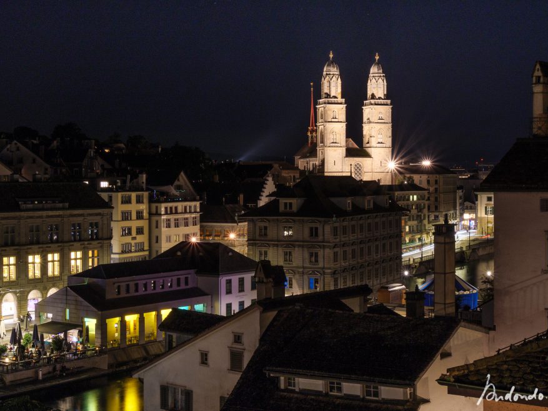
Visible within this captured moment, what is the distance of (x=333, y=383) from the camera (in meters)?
21.5

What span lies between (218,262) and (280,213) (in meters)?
10.6

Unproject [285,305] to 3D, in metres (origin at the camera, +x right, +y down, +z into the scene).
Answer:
(0.34, 3.03, 26.77)

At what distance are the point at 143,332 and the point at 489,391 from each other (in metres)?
47.4

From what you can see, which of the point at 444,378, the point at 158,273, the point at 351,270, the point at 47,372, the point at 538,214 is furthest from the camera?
the point at 351,270

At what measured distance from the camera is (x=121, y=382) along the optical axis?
51.7m

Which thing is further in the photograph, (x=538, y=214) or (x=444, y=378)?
(x=538, y=214)

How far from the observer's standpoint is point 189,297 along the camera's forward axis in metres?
63.4

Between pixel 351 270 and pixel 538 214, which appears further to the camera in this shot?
pixel 351 270

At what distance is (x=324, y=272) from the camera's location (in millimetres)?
72145

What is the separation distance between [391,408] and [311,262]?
52.2 m

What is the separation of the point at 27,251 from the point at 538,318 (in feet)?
166

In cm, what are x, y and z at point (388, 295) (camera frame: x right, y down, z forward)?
(943, 735, 7267)

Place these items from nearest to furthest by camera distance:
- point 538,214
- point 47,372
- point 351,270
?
point 538,214 < point 47,372 < point 351,270

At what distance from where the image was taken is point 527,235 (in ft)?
85.9

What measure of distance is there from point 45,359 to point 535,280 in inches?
1367

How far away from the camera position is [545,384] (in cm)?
1345

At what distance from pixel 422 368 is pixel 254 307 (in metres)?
7.21

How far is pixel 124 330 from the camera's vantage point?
2276 inches

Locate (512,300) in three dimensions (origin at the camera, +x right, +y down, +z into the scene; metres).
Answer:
(7.12, 2.85, 26.50)

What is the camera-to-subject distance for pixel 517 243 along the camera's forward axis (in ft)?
86.4

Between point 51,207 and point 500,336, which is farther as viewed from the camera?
point 51,207

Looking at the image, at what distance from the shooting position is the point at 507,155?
1064 inches
